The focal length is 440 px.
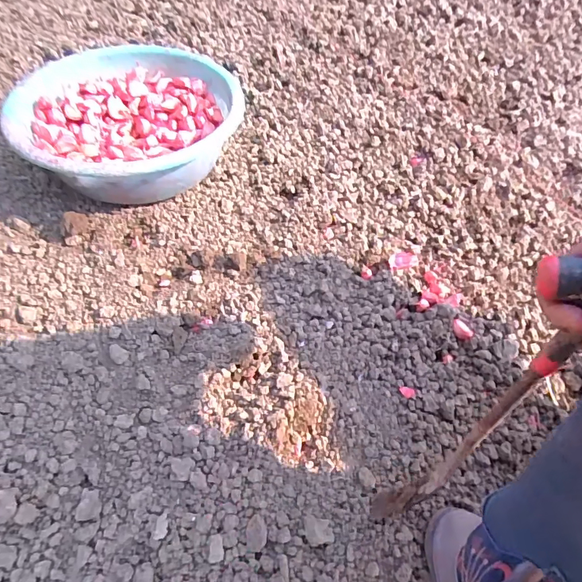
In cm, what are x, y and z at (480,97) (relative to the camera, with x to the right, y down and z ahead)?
(38.9, -39.7, 91.1)

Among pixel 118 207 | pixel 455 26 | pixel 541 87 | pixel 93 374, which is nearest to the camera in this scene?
pixel 93 374

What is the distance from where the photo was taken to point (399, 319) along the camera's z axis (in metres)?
0.574

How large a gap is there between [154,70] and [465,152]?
0.546 m

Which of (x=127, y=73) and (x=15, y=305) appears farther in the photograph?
(x=127, y=73)

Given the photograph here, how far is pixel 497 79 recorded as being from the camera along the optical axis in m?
0.955

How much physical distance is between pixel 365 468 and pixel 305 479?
0.211 feet

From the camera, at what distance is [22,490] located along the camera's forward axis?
440 millimetres

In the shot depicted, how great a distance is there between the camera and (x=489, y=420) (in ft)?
1.076

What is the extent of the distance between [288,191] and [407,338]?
0.306 metres

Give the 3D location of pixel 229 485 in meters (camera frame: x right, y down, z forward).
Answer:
(-0.062, 0.199, 0.448)

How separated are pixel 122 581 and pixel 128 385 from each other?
0.630 feet

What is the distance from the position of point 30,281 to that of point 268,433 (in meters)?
0.371

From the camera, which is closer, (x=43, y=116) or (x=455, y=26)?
(x=43, y=116)

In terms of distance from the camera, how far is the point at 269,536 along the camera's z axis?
42.5 centimetres

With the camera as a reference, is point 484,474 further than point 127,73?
No

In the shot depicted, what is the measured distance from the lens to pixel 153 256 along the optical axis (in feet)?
1.968

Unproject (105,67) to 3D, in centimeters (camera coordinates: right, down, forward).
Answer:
(-29.9, -36.1, 72.7)

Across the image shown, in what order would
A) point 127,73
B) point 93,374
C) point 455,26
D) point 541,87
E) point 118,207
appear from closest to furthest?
point 93,374 < point 118,207 < point 127,73 < point 541,87 < point 455,26

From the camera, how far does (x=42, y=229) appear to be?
632 millimetres

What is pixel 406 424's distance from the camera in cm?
49.3

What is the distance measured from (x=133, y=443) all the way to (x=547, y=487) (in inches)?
15.62

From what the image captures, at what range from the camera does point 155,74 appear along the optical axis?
0.745 meters
